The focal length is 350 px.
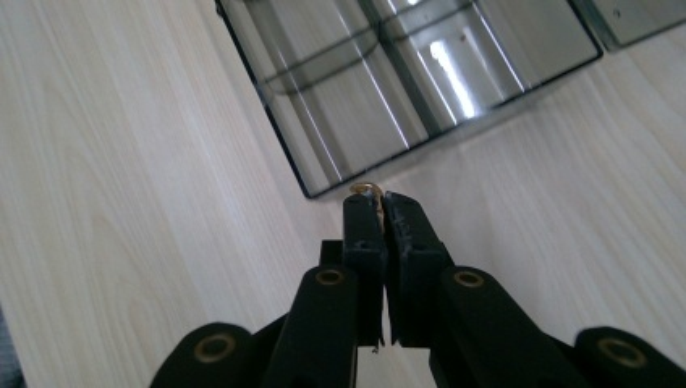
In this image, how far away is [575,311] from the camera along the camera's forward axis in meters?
0.164

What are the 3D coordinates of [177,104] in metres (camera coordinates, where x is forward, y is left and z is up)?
(0.192, 0.090, 0.049)

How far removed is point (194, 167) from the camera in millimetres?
187

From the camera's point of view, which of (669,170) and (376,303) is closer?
(376,303)

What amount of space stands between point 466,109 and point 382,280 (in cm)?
12.8

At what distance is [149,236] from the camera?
0.612 ft

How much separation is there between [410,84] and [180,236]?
14.3cm

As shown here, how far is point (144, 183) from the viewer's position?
7.45 inches

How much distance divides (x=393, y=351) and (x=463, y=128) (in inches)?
4.53

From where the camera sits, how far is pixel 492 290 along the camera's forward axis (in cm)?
6.5

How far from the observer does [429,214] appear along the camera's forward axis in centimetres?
17.4

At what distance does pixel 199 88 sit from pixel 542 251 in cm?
19.5

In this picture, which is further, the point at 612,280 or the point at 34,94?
the point at 34,94

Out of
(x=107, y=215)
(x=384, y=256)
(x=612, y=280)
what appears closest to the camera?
(x=384, y=256)

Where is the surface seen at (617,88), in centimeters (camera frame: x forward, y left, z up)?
(16.9, -13.3, 5.1)

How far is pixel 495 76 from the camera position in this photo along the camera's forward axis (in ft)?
0.571

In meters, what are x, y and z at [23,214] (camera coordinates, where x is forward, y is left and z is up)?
(0.195, 0.178, -0.011)

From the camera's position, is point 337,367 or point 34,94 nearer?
point 337,367

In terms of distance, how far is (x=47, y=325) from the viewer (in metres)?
0.188

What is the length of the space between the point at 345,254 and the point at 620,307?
0.161m

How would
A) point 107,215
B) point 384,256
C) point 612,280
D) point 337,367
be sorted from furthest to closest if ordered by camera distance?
point 107,215 → point 612,280 → point 384,256 → point 337,367

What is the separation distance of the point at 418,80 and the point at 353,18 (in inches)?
1.89

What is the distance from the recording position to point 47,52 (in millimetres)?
202
